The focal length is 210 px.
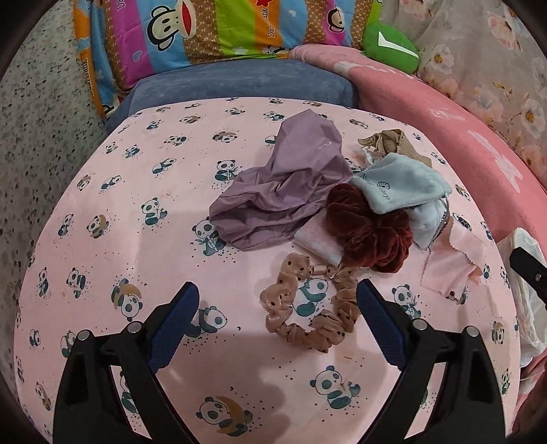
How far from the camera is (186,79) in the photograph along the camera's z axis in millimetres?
461

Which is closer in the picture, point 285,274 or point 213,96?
point 285,274

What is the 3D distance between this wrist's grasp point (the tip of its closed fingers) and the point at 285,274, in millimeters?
15

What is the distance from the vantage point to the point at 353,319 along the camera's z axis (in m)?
0.131

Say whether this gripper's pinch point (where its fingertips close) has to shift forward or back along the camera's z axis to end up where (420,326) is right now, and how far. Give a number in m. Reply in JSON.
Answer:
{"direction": "back", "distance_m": 0.067}

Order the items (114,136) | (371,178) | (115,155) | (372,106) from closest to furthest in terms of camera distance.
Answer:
(371,178)
(115,155)
(114,136)
(372,106)

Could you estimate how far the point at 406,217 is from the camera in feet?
0.517

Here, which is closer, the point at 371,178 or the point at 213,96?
the point at 371,178

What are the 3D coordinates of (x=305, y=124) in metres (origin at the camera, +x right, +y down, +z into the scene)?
(0.023, -0.084, 0.163)

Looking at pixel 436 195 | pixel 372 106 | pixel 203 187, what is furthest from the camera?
pixel 372 106

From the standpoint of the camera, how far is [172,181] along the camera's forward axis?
0.206m

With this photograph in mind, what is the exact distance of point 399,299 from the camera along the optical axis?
145 mm

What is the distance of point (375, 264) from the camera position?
15.3 cm

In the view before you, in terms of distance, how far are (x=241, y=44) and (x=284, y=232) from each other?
0.865 meters

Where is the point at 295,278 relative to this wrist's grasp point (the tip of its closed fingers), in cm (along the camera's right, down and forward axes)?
(1.3, 0.4, 1.5)

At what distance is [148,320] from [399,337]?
4.08 inches

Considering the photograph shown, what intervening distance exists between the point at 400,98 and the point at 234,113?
0.462m

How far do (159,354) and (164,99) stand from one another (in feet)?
1.696

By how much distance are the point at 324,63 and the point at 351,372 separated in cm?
90.0

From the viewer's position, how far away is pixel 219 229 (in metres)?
0.154

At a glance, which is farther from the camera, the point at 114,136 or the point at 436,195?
the point at 114,136

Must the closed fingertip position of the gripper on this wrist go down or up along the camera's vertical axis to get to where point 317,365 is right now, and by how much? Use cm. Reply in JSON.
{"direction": "down", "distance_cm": 6.0}

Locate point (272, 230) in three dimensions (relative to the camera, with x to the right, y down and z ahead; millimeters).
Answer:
(-5, 5, 164)

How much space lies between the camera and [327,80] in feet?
1.794

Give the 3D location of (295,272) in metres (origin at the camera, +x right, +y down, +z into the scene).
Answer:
(0.012, 0.034, 0.148)

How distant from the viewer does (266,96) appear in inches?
18.83

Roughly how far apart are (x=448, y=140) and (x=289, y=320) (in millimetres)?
526
